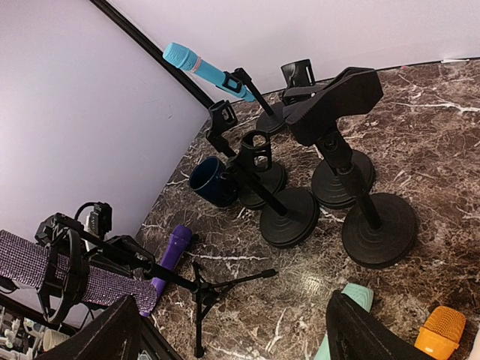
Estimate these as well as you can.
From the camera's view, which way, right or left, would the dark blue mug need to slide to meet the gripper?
right
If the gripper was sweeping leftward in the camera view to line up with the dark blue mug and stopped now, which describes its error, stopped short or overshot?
stopped short
